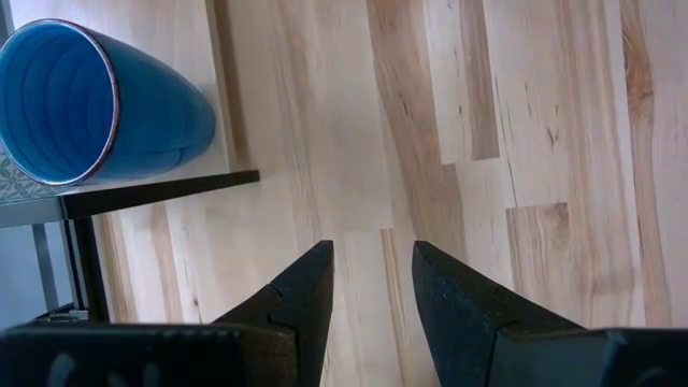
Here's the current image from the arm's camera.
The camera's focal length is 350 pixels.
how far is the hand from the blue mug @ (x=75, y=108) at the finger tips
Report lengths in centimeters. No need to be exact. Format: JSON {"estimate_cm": 23}
